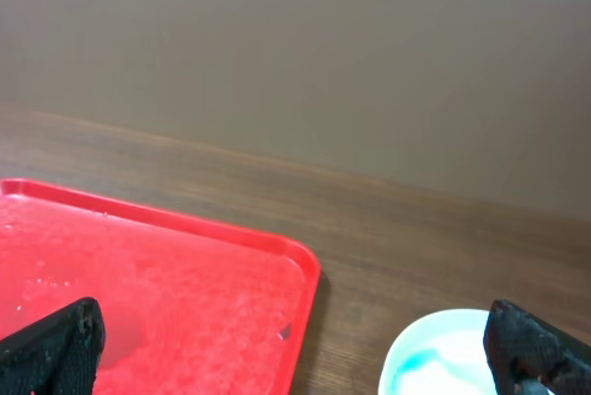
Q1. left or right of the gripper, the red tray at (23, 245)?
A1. left

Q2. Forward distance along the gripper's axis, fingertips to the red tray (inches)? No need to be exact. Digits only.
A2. 10

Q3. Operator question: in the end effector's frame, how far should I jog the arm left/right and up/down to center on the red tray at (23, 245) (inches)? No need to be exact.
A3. 11 to the left, then 6 down

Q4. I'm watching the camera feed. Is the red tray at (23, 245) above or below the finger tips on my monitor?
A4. above

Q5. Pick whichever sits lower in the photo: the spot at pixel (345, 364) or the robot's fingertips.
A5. the spot at pixel (345, 364)

